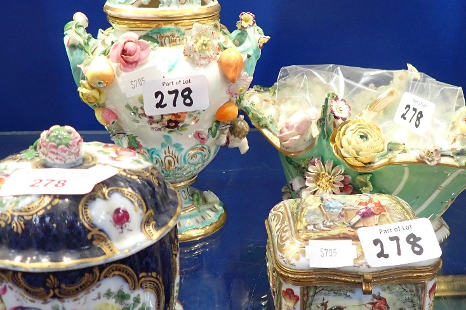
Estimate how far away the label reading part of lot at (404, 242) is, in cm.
39.3
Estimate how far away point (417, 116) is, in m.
0.54
